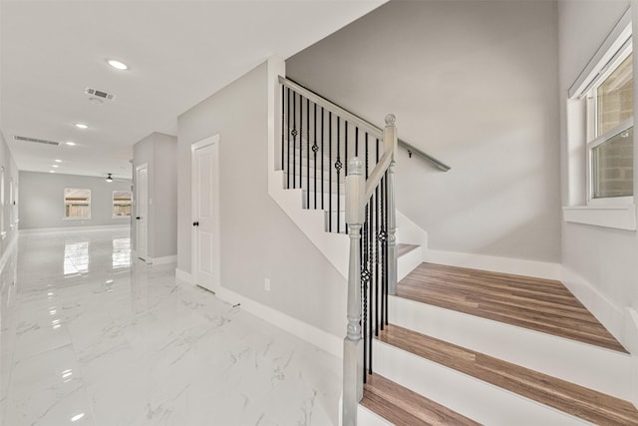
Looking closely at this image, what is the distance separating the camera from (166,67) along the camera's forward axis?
2779mm

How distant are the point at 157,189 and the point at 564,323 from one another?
6236mm

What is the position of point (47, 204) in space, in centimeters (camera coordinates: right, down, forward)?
(-1255, -41, 1161)

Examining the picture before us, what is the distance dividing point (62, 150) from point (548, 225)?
997 cm

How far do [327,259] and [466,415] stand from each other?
1.28m

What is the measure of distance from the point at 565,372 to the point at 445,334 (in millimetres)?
542

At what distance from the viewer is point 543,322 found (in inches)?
56.6

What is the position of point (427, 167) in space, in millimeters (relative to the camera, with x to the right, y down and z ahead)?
(1231, -522, 2861)

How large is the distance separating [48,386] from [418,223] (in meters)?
3.39

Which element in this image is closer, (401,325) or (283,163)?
(401,325)

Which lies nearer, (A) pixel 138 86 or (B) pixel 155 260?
(A) pixel 138 86

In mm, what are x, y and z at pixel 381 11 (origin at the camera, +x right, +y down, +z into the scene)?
(770, -2488, 3105)

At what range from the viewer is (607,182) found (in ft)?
5.56

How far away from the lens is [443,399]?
130cm

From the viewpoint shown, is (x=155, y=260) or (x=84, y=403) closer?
(x=84, y=403)

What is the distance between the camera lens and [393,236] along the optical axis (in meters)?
1.90

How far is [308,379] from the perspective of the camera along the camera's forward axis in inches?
70.9

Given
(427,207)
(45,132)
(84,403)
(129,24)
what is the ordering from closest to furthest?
(84,403) → (129,24) → (427,207) → (45,132)

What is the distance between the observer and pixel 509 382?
1206 mm

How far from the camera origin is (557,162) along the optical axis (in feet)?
7.23

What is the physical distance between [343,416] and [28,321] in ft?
11.3

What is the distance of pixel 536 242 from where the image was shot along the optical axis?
229 cm

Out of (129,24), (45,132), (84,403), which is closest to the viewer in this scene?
(84,403)
